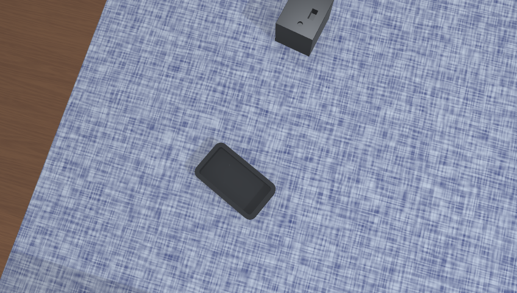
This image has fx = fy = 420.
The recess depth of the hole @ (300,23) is 4 millimeters.
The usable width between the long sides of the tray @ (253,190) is 49 millimeters.
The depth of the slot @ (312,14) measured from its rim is 13 millimeters.
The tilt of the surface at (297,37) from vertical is 1 deg.
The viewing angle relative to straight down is 11 deg.
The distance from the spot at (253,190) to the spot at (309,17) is 266 millimeters.
